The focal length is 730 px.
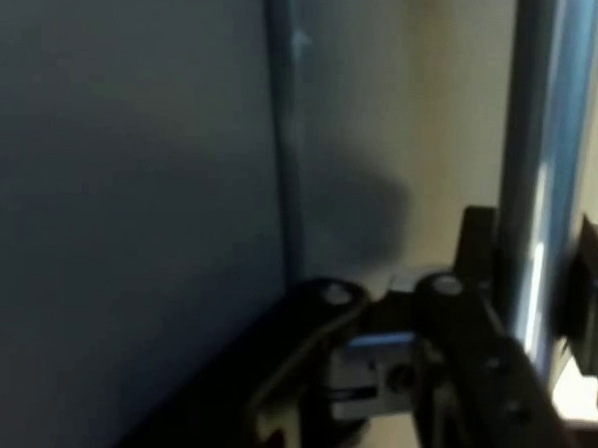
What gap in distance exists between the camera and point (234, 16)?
95 mm

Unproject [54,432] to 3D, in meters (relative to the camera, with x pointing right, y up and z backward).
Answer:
(-0.028, -0.024, -0.092)

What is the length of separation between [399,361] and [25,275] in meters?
0.061

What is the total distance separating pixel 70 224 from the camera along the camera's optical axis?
0.083 m

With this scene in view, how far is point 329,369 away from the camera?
0.105m

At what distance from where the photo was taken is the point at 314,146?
11.7 cm

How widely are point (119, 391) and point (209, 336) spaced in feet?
0.054

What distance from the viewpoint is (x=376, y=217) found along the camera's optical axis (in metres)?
0.142

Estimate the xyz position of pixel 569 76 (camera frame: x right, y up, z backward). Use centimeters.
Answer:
(4.3, 2.3, -11.1)

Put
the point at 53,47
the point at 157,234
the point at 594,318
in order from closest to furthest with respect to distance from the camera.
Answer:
the point at 53,47, the point at 157,234, the point at 594,318

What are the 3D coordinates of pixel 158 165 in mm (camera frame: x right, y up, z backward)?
(-17, 7, -92)

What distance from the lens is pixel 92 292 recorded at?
0.294 ft

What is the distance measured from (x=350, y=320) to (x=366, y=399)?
0.016 meters

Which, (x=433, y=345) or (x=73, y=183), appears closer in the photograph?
(x=73, y=183)

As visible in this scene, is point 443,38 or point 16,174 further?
point 443,38

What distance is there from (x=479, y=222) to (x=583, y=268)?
27 mm

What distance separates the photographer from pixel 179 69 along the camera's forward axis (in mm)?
90

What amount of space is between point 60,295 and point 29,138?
0.019 metres

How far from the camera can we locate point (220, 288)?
0.110 meters

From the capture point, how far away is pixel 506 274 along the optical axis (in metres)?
0.135

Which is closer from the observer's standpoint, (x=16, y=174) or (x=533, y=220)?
(x=16, y=174)

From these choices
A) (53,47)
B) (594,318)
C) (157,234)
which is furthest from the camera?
(594,318)
